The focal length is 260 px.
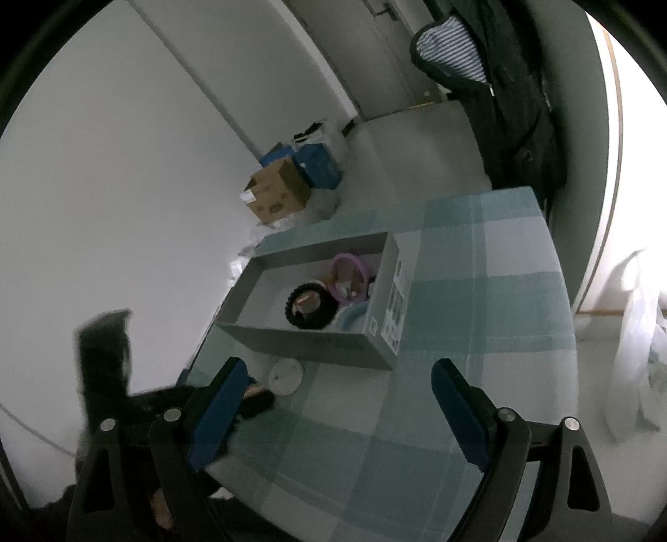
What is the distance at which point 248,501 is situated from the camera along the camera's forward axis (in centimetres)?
16.4

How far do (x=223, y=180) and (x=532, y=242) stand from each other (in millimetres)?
1271

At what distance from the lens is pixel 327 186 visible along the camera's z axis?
4.389 ft

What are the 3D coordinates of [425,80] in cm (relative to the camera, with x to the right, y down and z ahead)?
(72.5, -178.2, 155.9)

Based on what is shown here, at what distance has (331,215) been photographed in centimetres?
122.1

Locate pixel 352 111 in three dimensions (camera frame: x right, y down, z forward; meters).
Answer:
(0.118, -1.719, 2.047)

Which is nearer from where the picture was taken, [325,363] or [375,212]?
[325,363]

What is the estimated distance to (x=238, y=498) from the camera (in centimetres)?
16.9

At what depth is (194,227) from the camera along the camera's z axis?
988mm

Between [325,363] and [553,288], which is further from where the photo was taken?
[325,363]

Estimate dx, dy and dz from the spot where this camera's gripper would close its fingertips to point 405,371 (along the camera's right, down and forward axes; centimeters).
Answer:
(4.9, 2.7, 6.0)

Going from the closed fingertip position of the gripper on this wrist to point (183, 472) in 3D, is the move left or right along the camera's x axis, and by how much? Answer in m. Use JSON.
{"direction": "left", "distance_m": 0.042}

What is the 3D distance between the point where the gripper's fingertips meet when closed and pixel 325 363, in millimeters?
106

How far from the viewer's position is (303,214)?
113.7 centimetres

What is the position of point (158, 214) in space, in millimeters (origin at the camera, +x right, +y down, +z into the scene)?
(-755, -314, 839)

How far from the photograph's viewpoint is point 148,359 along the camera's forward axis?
80.5 centimetres

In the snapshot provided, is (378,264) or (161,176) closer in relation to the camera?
(378,264)

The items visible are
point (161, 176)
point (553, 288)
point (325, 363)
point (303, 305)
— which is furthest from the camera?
point (161, 176)

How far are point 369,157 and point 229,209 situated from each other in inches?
36.38

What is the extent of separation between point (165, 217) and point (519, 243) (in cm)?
115.5

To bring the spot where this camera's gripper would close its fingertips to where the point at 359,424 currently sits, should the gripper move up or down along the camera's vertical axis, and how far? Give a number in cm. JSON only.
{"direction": "down", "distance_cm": 6.7}

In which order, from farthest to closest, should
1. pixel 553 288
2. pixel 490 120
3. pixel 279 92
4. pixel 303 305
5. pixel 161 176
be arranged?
pixel 279 92 > pixel 161 176 > pixel 490 120 > pixel 303 305 > pixel 553 288

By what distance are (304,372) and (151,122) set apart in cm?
123.4

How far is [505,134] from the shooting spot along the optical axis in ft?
0.986

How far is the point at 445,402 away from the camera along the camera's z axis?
0.089m

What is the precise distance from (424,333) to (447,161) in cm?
120.0

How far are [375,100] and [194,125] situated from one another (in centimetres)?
172.0
